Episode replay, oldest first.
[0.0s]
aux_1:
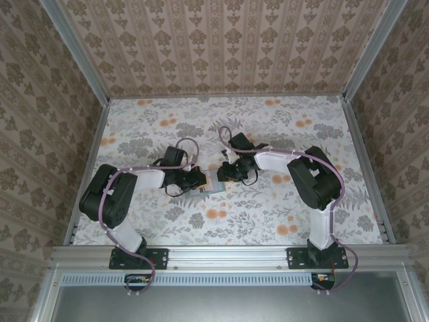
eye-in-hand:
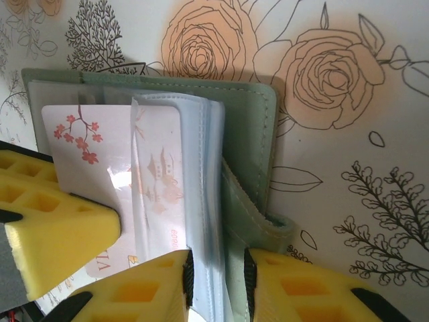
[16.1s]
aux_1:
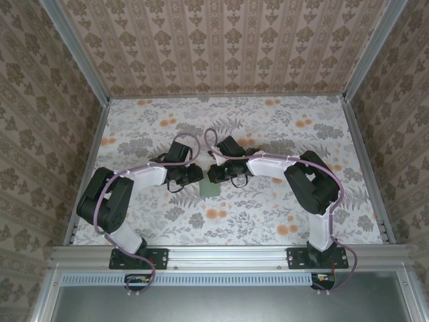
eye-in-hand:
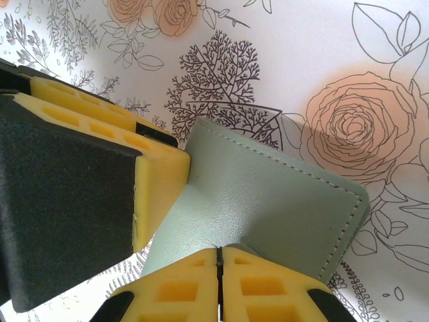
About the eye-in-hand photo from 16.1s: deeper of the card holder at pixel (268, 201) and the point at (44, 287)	card holder at pixel (268, 201)
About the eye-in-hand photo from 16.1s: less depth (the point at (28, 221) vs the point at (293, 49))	point at (28, 221)
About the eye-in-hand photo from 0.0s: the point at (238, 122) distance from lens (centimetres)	8.4
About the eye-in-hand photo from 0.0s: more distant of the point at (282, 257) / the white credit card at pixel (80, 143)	white credit card at pixel (80, 143)
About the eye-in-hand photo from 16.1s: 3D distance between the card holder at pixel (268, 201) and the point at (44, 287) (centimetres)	7.4
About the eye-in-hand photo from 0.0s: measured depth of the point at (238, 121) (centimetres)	8.4
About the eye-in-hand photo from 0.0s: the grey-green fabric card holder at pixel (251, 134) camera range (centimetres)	8.3
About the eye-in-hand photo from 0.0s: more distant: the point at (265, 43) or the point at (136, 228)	point at (136, 228)
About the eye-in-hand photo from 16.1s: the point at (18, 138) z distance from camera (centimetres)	5.6
